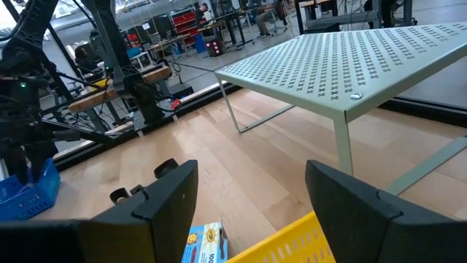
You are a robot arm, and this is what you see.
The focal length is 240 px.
Relative to the jaws, the side-to-side position of the yellow basket at (297, 245) is 0.04 m right.
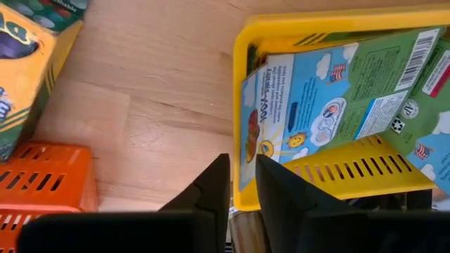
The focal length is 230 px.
Relative to the jaws, the side-to-side position of the orange bin at (47, 181) is 0.12 m left.
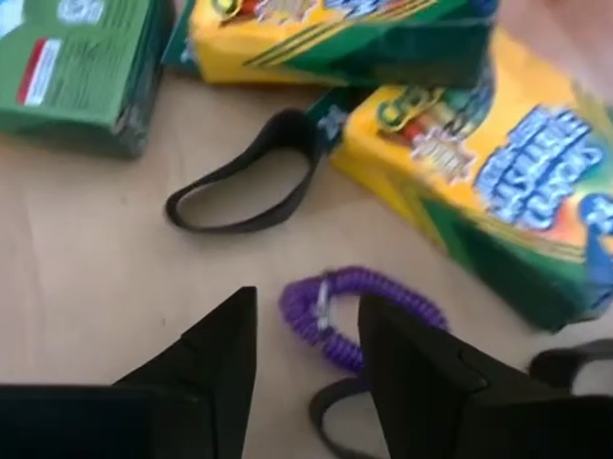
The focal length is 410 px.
Relative to the jaws, the side-to-side position of the box at (525, 176) is 0.08 m right.
